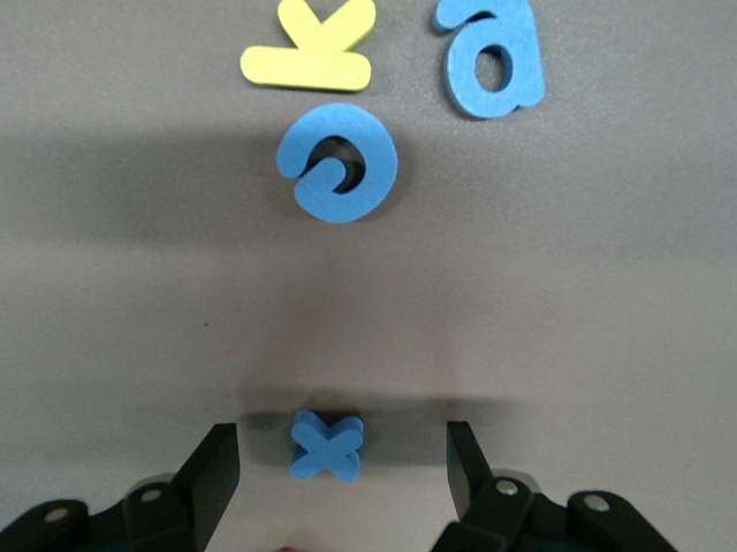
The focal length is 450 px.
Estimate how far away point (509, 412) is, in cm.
15.2
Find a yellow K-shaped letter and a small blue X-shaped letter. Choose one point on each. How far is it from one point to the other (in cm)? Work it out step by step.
Yellow K-shaped letter: pixel (320, 62), depth ≈ 11.4 cm
Small blue X-shaped letter: pixel (326, 447), depth ≈ 14.8 cm
Offset in the image plane ≈ 11.2 cm
Depth offset = 14.8 − 11.4 = 3.4 cm
Total distance = √(offset in the image plane² + depth offset²) = √(11.2² + 3.4²) = 11.7 cm
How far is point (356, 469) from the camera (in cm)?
15.2
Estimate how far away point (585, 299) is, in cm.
14.0
